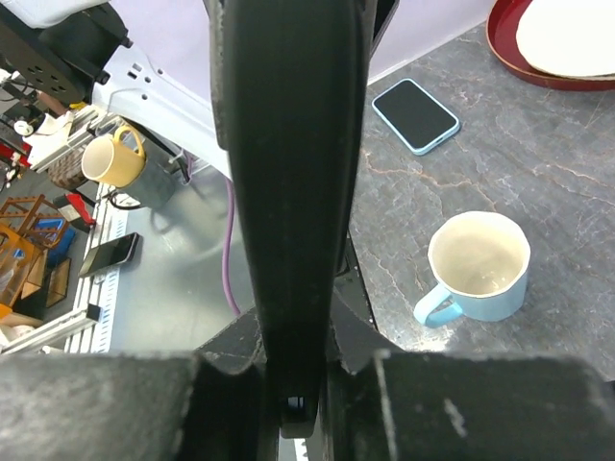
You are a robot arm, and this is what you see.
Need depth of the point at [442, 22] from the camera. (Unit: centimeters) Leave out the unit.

64.9

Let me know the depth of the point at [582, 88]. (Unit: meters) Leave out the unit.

0.465

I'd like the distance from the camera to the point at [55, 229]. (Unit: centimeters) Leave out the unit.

253.4

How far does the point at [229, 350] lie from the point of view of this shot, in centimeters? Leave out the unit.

7.9

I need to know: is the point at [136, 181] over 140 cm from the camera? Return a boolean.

false

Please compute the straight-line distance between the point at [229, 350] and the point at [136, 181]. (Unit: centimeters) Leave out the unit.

71.5

